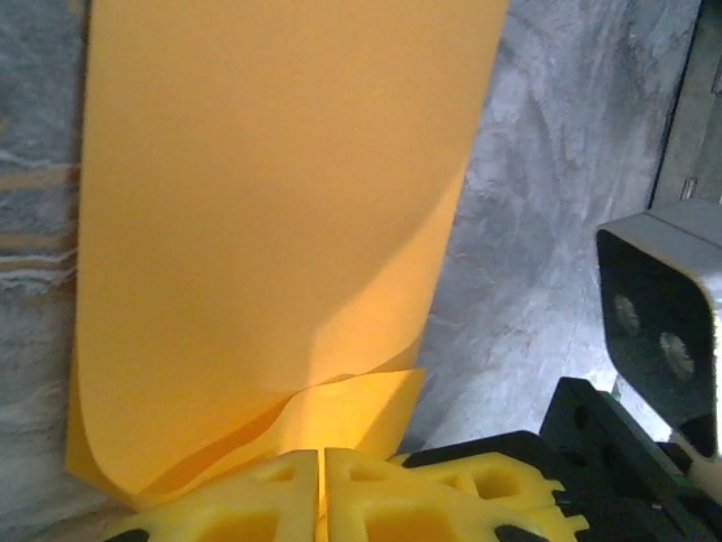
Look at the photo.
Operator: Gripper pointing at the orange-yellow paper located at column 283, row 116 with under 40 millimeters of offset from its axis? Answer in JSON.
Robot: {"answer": false}
